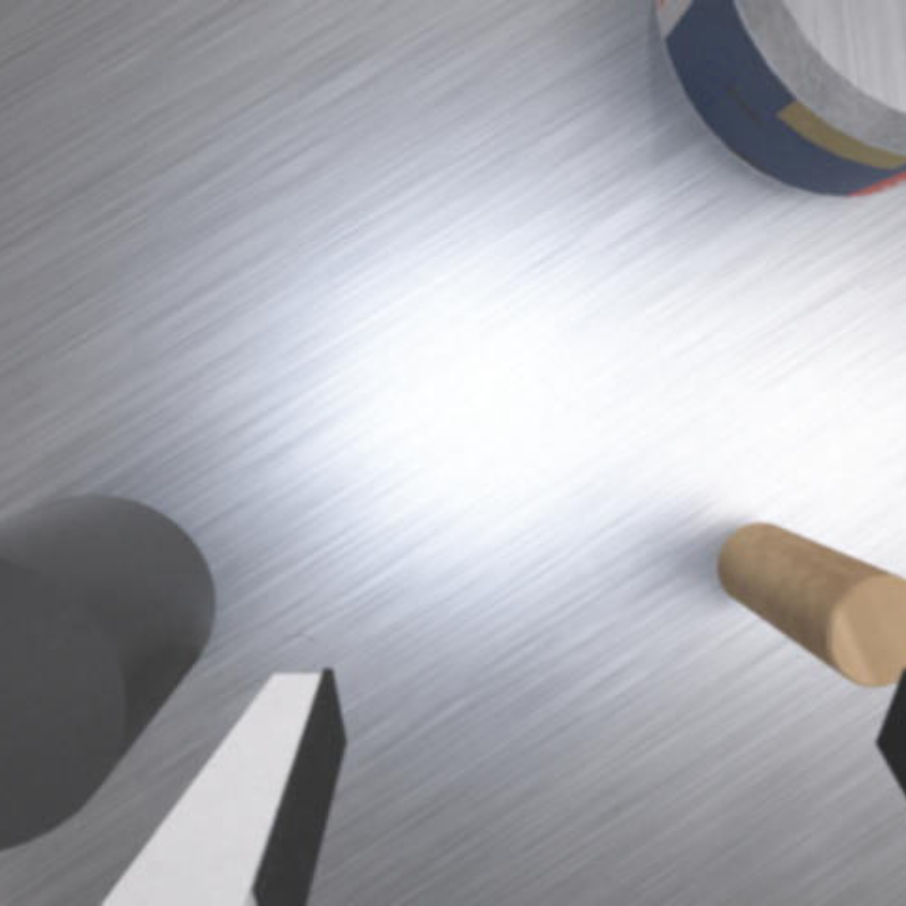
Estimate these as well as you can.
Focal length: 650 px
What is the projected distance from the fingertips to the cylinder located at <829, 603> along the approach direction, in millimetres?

20 mm ahead.

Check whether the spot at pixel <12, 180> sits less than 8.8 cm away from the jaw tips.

no

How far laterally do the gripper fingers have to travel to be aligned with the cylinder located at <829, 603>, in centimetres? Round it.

Something like 4 cm right.

